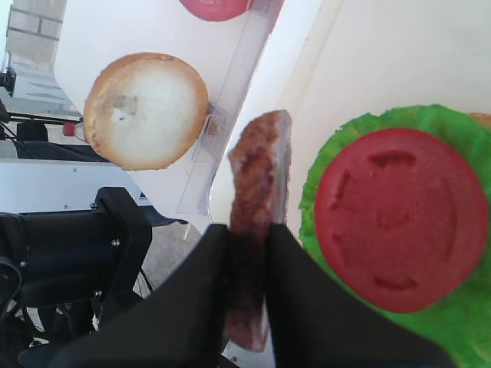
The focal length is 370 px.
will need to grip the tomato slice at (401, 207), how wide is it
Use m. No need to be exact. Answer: Just about 0.08 m.
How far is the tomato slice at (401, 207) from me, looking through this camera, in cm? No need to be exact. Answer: 17 cm.
